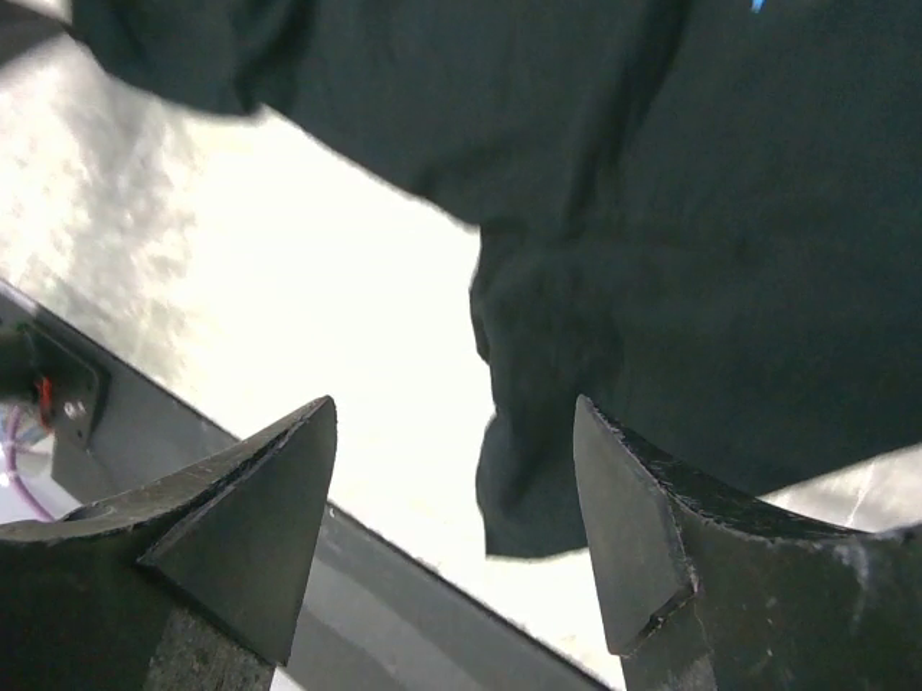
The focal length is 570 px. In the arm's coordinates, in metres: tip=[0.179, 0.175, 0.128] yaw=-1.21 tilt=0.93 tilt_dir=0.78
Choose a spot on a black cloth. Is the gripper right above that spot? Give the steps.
Black cloth: pixel (686, 176)
Where the gripper would land: (580, 376)
Error right in the picture ≈ 0.037 m
Error up in the picture ≈ 0.082 m
Picture right, in the arm's axes = (cos(yaw), sin(yaw)) = (cos(-1.21), sin(-1.21)) = (0.353, -0.936)
Picture up, in the arm's axes = (-sin(yaw), cos(yaw)) = (0.936, 0.353)
Move = error right × picture right + error up × picture up = 0.037 × (0.353, -0.936) + 0.082 × (0.936, 0.353) = (0.090, -0.006) m
New position = tip + move = (0.179, 0.175) + (0.090, -0.006) = (0.269, 0.169) m
Distance to move = √(0.090² + (-0.006)²) = 0.090 m
Lined up (within 0.02 m)? 0.090 ≥ 0.02, so no
